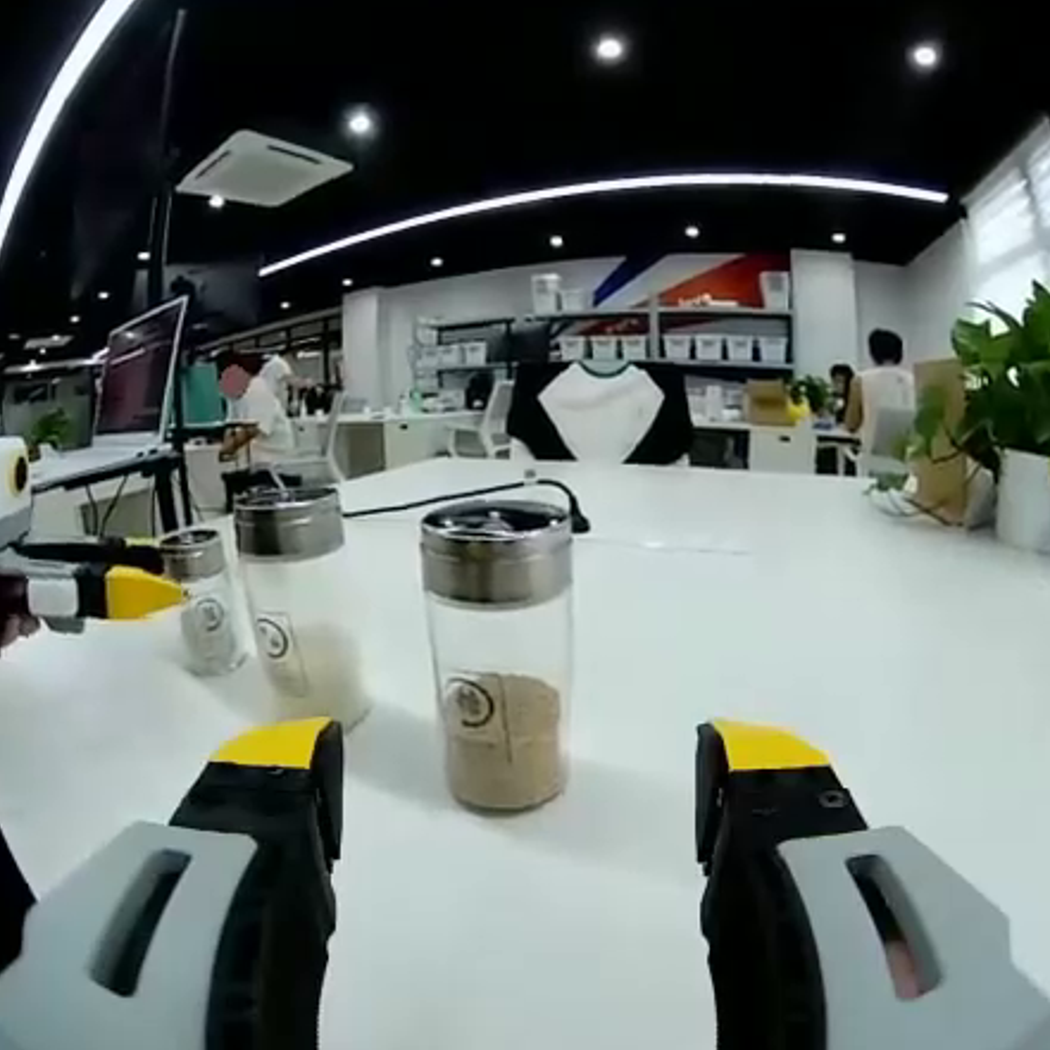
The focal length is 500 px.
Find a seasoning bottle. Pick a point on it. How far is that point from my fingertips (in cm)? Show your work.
Where the fingertips would meet: pixel (560, 706), depth ≈ 12.8 cm
Seasoning bottle: pixel (494, 555), depth ≈ 15.4 cm
Forward = object depth − fingertip depth = 15.4 − 12.8 = 2.6 cm
Right of the fingertips ≈ -1.9 cm
Down from the fingertips ≈ -3.8 cm
Distance = √(forward² + right² + down²) = √(2.6² + (-1.9)² + (-3.8)²) = 5.0 cm
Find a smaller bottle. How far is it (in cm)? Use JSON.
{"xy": [194, 551], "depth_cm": 25.4}
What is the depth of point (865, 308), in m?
3.977
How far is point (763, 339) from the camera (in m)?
4.321
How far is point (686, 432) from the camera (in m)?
1.193
